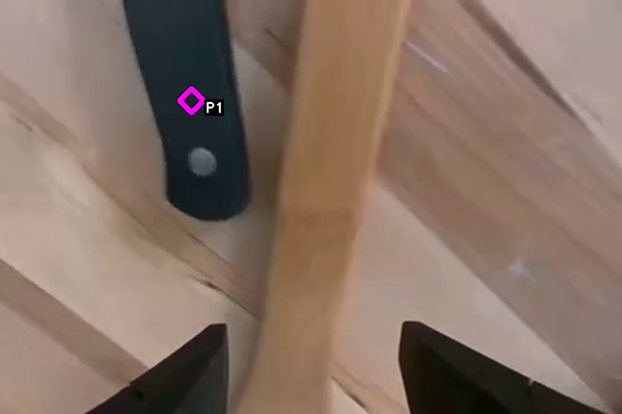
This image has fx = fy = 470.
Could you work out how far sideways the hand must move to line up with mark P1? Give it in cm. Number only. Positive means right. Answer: -3.1
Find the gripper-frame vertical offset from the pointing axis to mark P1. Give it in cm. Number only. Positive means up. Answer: 5.2
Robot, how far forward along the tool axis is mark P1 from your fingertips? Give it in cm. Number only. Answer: 2.4
